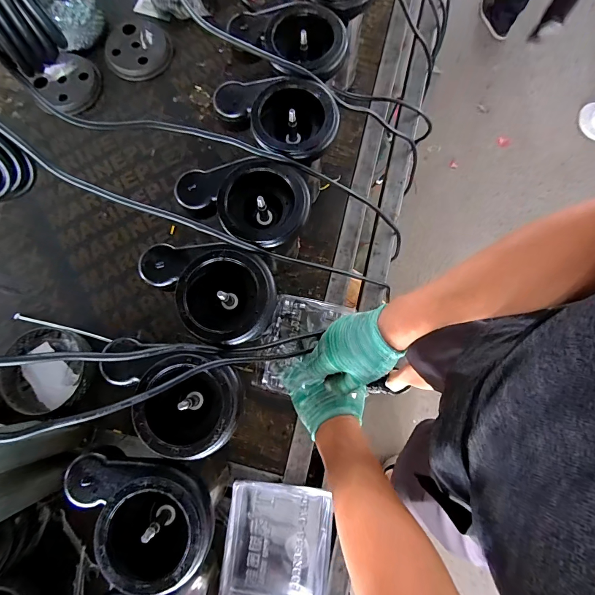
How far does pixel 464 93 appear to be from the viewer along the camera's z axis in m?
1.54

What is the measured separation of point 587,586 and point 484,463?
0.17 meters

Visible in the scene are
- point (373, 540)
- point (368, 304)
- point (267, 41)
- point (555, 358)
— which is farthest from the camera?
point (368, 304)

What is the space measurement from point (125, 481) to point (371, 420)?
3.427ft

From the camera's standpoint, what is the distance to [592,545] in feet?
0.67

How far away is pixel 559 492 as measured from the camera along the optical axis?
0.818 feet

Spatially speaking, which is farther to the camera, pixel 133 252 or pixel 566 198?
pixel 566 198

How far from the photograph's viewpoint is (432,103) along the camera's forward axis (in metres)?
1.51

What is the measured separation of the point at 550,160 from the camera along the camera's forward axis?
1491 mm

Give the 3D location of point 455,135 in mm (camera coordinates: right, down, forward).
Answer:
(701, -715, 1489)

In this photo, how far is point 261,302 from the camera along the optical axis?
15.43 inches

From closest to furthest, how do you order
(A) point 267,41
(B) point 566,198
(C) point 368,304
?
(A) point 267,41
(C) point 368,304
(B) point 566,198

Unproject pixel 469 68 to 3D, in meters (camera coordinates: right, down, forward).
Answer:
(0.783, -1.041, 1.530)

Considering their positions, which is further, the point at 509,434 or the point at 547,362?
the point at 509,434

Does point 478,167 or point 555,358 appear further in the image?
point 478,167

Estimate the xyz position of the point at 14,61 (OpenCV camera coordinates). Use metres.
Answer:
(-0.231, -0.192, 0.275)

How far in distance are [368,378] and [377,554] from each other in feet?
0.56

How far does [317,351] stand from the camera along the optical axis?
43.7 centimetres

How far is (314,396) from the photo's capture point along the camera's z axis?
484mm

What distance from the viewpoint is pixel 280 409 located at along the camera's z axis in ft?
1.80

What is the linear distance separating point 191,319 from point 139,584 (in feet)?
0.89

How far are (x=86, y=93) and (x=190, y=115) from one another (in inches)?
8.23

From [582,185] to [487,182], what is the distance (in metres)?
0.43
